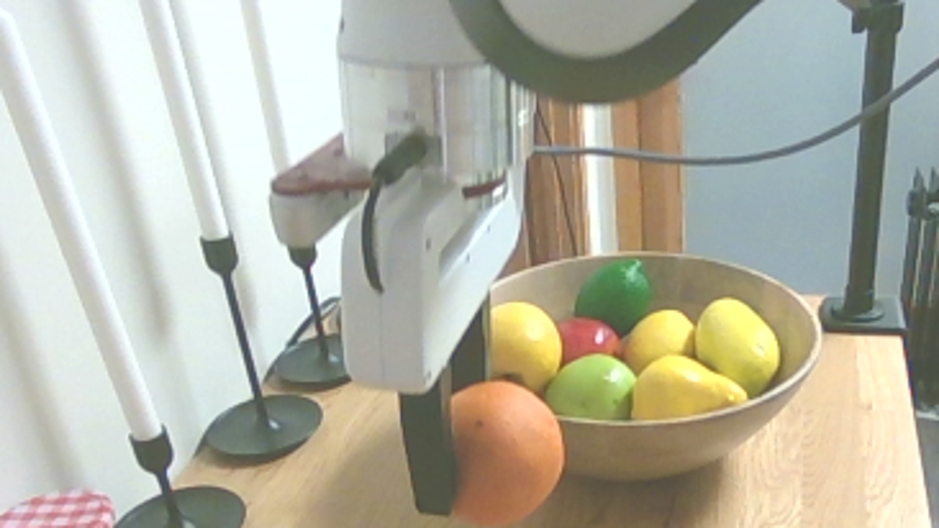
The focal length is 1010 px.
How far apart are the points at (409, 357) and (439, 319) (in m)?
0.03
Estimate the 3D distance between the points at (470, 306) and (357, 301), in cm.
8.7
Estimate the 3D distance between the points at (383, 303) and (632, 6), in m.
0.16
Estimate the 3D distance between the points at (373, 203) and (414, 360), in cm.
6.5
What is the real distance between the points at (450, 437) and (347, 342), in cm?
10.0
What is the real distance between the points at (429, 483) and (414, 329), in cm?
13.0
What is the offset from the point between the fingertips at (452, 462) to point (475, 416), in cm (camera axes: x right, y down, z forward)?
1.1, -2.4, 1.8
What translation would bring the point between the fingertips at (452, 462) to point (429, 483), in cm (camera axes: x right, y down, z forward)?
-0.8, 0.7, -3.7
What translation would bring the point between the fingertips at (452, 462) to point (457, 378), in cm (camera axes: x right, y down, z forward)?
0.2, -4.6, 0.9
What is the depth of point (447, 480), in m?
0.51
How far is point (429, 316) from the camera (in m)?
0.41
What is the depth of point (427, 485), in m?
0.51
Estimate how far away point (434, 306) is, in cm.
42.1
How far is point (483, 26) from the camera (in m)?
0.33
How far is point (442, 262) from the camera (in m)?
0.44
